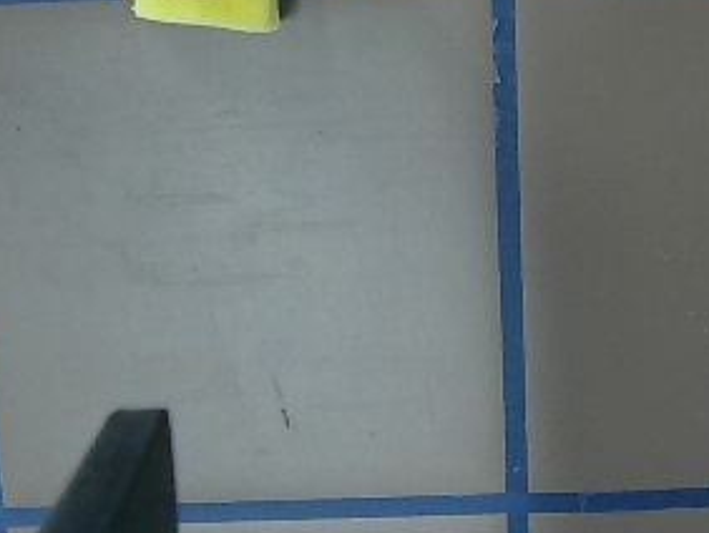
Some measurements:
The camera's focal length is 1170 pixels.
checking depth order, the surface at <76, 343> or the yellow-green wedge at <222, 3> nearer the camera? The closer one is the yellow-green wedge at <222, 3>.
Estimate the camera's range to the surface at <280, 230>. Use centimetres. Estimated at 50.3 cm.
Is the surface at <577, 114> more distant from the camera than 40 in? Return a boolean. false
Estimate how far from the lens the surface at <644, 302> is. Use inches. Around 19.4 in.
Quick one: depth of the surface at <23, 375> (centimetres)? About 52.5 cm.
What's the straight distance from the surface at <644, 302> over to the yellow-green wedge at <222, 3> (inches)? Just about 8.5 in.
